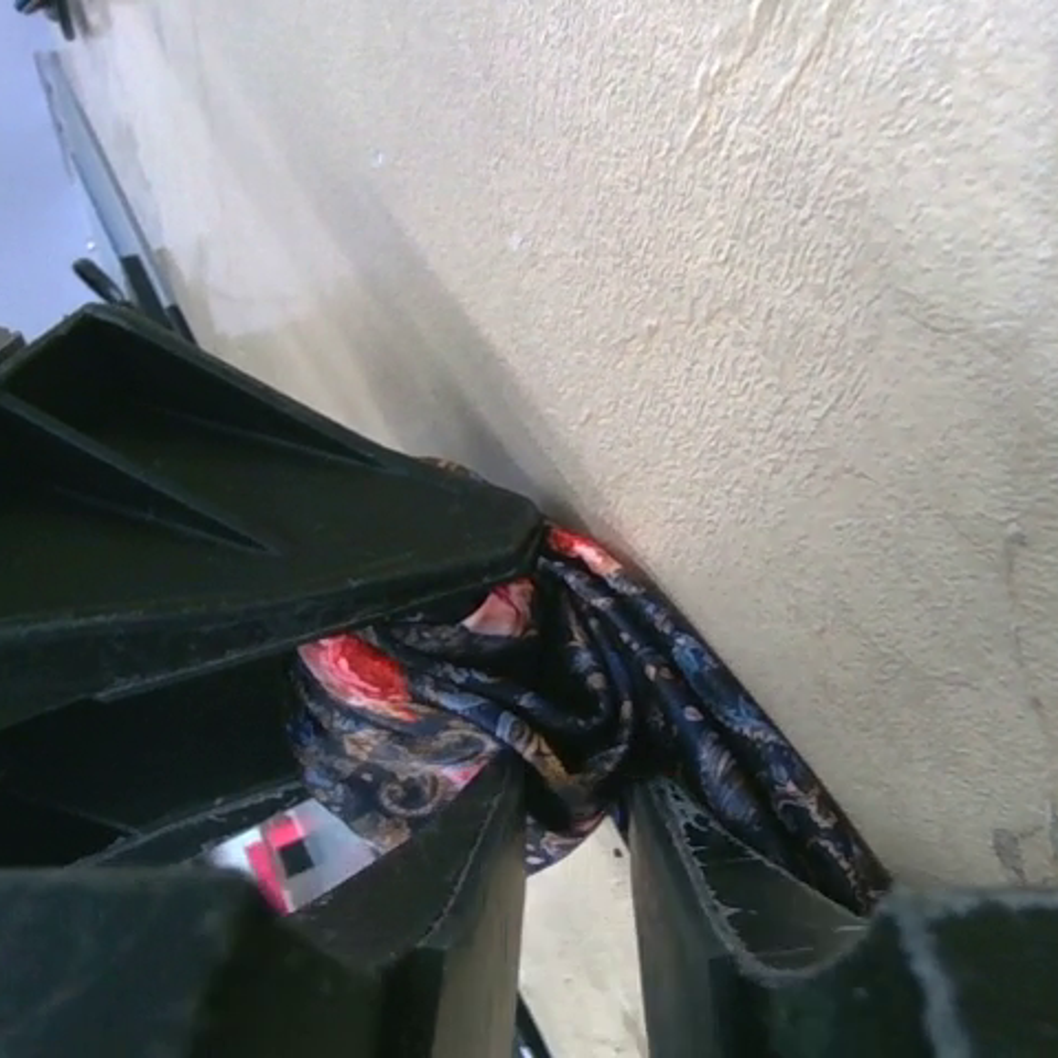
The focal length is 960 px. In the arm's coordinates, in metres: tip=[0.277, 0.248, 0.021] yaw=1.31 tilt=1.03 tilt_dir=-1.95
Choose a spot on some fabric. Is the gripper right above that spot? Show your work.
Fabric: at (571, 677)
Where the gripper would land: (576, 777)
Gap right in the picture ~ -0.005 m
Gap up in the picture ~ 0.015 m
Picture right, in the arm's axes = (cos(yaw), sin(yaw)) = (cos(1.31), sin(1.31)) = (0.258, 0.966)
Picture up, in the arm's axes = (-sin(yaw), cos(yaw)) = (-0.966, 0.258)
Move = gap right * picture right + gap up * picture up = -0.005 * (0.258, 0.966) + 0.015 * (-0.966, 0.258) = (-0.016, -0.001) m
New position = tip + move = (0.277, 0.248) + (-0.016, -0.001) = (0.261, 0.247) m
Distance to move = sqrt((-0.016)**2 + (-0.001)**2) = 0.016 m
Lined up (within 0.02 m)? 0.016 < 0.02, so yes
